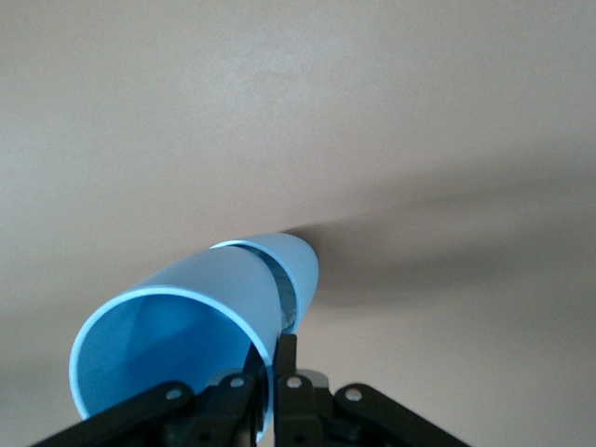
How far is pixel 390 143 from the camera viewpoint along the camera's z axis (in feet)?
0.95

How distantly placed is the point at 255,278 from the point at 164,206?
209 millimetres

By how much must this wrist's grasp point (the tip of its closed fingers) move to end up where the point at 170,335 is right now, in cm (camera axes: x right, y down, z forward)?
(-5.9, 0.0, 2.9)

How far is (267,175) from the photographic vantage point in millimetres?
315

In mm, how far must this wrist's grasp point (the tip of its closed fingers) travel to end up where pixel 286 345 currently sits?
22

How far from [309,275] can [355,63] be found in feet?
0.55

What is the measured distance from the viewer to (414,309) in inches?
12.72

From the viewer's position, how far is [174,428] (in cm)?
10.5

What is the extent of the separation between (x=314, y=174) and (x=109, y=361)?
0.21 m

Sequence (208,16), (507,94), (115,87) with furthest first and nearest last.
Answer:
(115,87) → (208,16) → (507,94)

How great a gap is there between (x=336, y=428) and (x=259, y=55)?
10.78 inches

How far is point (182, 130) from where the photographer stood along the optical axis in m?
0.32

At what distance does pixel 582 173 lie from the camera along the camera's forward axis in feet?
0.89

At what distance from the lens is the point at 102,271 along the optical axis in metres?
0.37

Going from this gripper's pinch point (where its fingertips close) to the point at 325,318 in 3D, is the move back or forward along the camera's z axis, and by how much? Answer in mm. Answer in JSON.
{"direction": "forward", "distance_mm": 177}

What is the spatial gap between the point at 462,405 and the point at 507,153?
0.24 m

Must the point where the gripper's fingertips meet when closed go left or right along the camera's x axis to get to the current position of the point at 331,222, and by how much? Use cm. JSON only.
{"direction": "right", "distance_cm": 3.8}

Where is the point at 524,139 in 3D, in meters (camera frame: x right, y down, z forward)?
(0.171, -0.065, 0.272)

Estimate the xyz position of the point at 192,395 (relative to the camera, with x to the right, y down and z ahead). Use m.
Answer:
(-0.034, 0.053, 0.112)

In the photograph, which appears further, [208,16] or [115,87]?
[115,87]

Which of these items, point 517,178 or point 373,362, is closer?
point 517,178

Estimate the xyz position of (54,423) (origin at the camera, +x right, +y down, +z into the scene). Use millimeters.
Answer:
(-305, 246, 443)

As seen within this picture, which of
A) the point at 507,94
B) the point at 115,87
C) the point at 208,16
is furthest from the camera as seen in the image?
the point at 115,87

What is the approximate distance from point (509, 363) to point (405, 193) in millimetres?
183

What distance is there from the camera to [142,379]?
0.551 feet

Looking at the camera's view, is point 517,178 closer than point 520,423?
Yes

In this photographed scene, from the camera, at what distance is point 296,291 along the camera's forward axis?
0.22 metres
